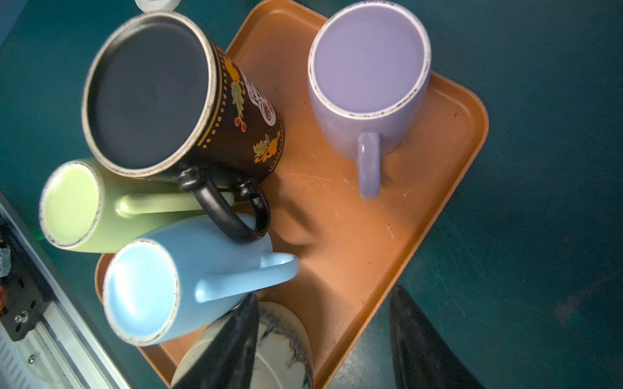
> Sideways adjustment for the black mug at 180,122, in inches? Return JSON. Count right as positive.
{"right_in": -3.2}
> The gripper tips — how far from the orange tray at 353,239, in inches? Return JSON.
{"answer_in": 4.8}
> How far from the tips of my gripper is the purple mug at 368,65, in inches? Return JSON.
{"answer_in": 5.0}
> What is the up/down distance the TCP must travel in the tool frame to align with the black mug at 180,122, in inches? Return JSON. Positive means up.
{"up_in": 2.3}
